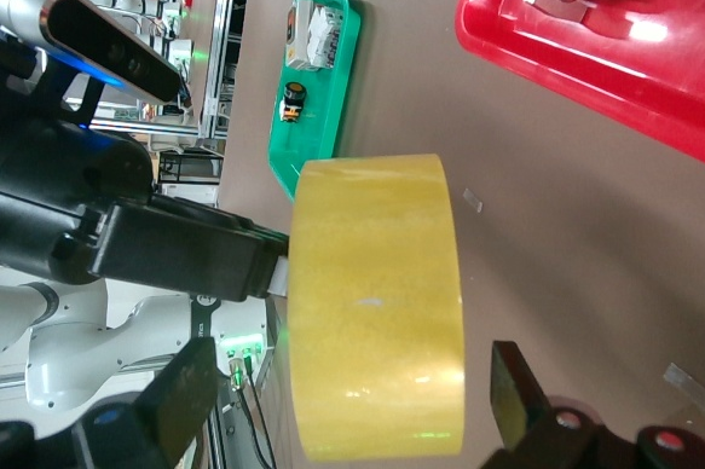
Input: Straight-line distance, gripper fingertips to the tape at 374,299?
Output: approx. 2.7 centimetres
